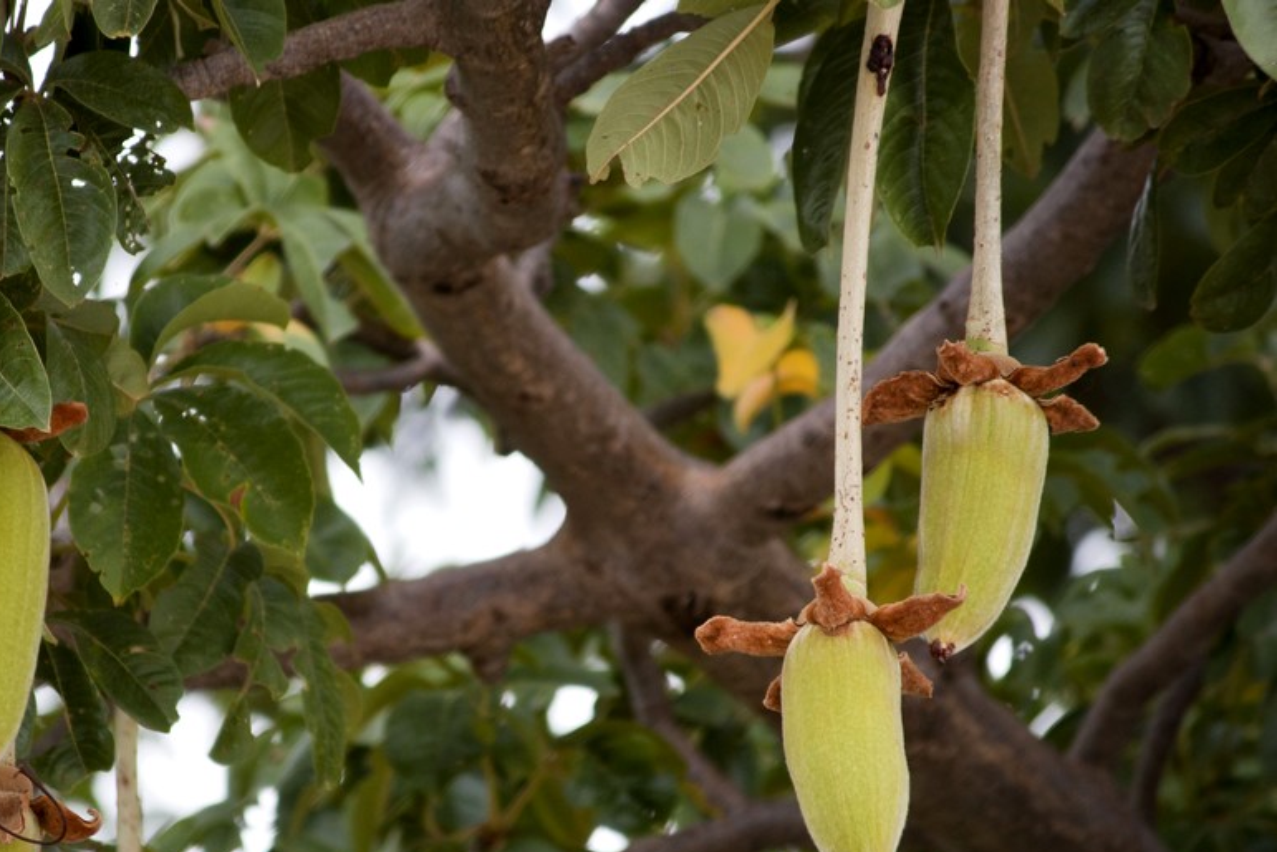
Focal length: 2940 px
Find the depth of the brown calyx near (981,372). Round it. Approximately 125 centimeters
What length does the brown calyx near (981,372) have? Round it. Approximately 10 centimeters
